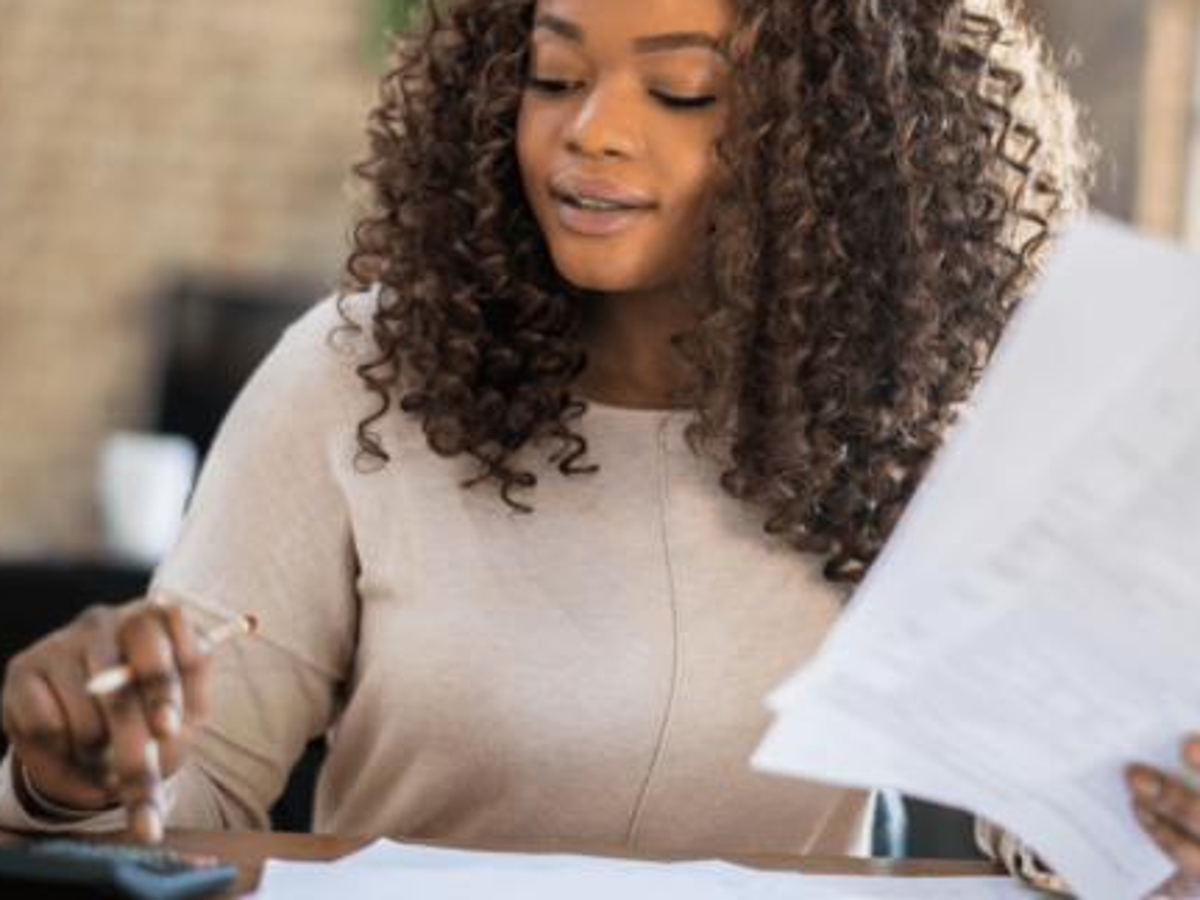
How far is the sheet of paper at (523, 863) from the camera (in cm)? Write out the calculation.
Edge pixels: (362, 850), (751, 874)
True size ≈ 21.6 cm
Size in pixels = √((751 − 362)² + (874 − 850)²) = 390 px
Focal length ≈ 1300 px
Distance from the camera = focal length × true size / size in pixels = 1300 × 21.6 / 390 = 72.0 cm
